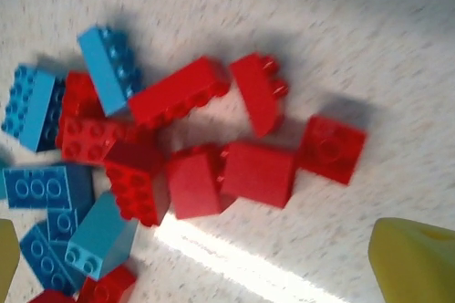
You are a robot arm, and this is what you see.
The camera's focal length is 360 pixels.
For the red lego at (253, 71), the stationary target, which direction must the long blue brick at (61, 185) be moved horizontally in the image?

Right

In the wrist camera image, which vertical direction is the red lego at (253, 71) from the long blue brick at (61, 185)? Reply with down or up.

Up

